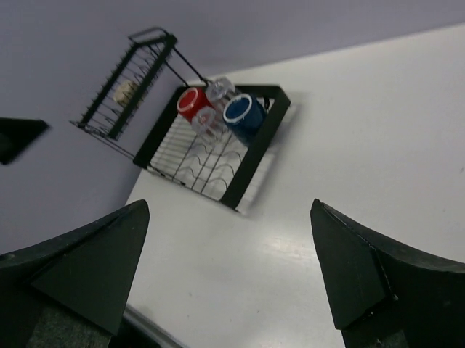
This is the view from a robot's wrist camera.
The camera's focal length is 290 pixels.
**Question:** The distance from the gripper fingertips to the blue mug is what, in cm?
**Answer:** Approximately 43.4cm.

